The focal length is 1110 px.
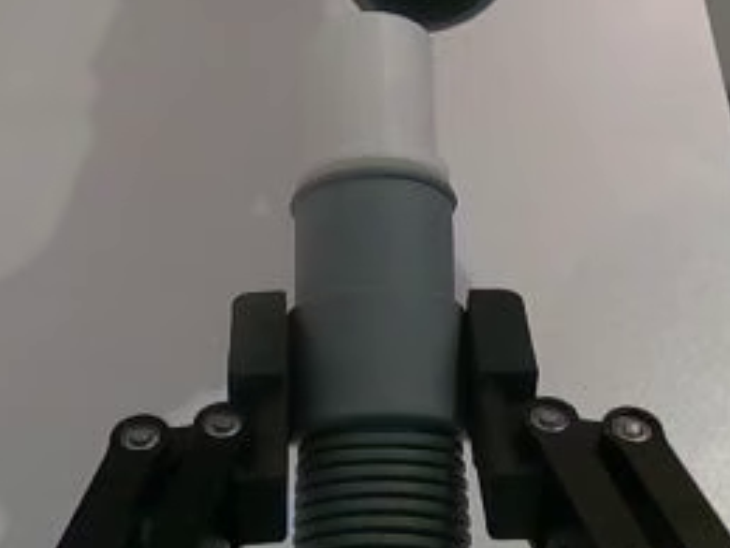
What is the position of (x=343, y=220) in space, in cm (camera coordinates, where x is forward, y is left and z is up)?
(17.1, 0.3, 0.8)

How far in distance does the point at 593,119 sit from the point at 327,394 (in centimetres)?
25.0

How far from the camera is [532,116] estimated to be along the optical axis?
385 millimetres

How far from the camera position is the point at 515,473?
15.5cm

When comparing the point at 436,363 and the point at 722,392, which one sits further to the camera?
the point at 722,392

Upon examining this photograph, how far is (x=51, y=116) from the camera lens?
0.374 metres

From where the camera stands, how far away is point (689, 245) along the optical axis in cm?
35.4

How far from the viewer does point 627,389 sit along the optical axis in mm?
321

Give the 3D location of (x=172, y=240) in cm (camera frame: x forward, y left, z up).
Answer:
(34.7, 6.1, 1.1)

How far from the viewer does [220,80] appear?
0.389 metres

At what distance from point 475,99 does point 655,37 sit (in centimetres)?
7.8

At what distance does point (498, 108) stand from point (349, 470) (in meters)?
0.249

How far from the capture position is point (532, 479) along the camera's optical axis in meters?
0.154

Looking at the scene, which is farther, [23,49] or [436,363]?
[23,49]

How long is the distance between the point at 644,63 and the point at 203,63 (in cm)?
16.1

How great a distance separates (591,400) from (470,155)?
9.7 cm

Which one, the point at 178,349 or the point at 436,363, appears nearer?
the point at 436,363

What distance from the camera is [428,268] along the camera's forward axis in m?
0.169

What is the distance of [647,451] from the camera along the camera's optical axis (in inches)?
5.99

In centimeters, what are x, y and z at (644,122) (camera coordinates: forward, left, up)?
(38.6, -9.7, 5.3)
